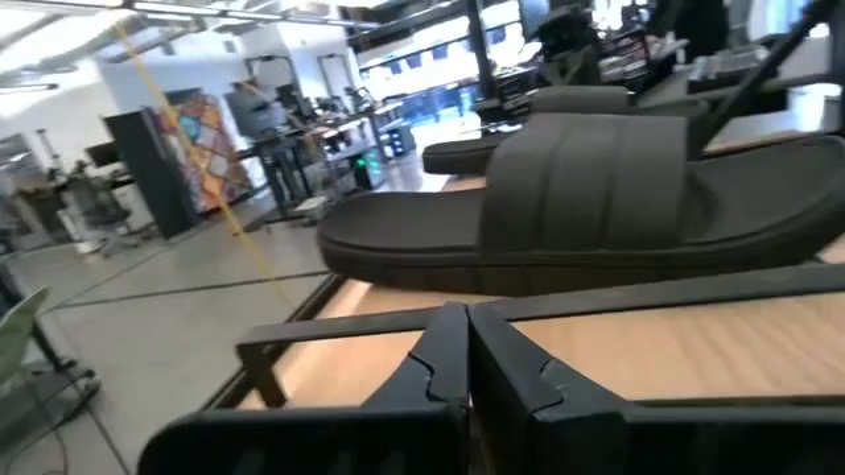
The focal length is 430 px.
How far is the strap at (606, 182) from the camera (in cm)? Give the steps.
True size ≈ 7.2 cm
Opposite edges: (487, 182), (684, 182)
Size in the image = 684 - 487 = 197 px
Distance = focal length · true size / size in the image = 430 · 7.2 / 197 = 15.7 cm
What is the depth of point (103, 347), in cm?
289.9
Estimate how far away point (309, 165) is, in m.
4.906
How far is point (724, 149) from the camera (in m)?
0.696
